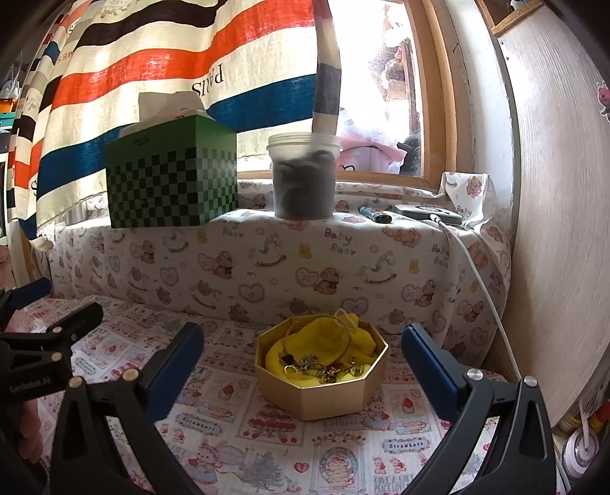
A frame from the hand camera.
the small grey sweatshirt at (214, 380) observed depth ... not in this picture
the green checkered tissue box range from camera ... 0.23 metres
estimated depth of point (160, 125) ... 0.21 metres
point (321, 75) camera range ... 0.21 metres
cloth-covered ledge (x, y) ... (267, 251)
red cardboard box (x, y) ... not in view
